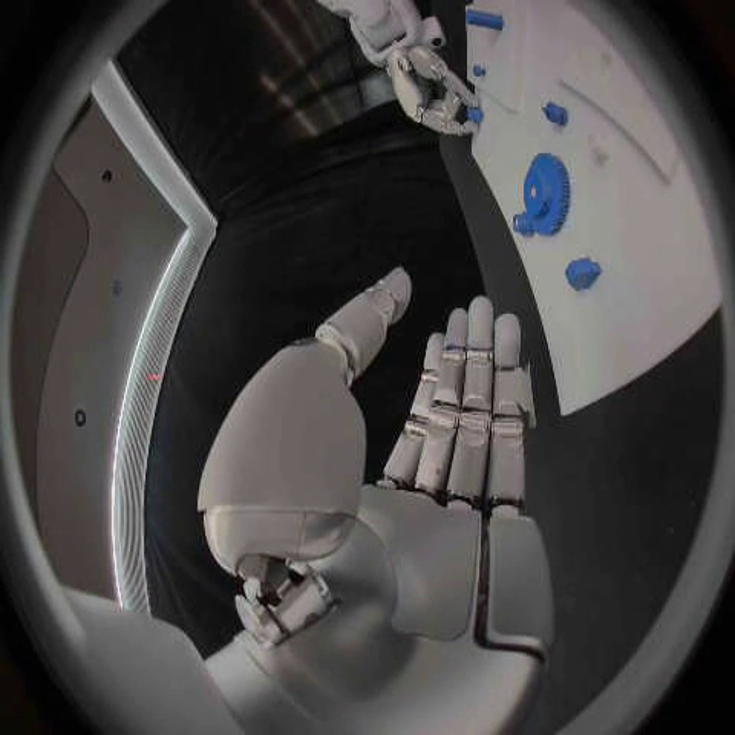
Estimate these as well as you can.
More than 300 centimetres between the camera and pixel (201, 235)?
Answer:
no
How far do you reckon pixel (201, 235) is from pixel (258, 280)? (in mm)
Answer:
Roughly 1037 millimetres.
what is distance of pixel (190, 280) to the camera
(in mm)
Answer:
Pixel (190, 280) sits about 1301 millimetres away.
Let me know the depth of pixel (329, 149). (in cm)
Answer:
Looks like 116.0 centimetres.
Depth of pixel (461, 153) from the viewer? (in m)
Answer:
It's roughly 0.356 metres from the lens.
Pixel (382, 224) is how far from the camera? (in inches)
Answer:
Roughly 38.0 inches.
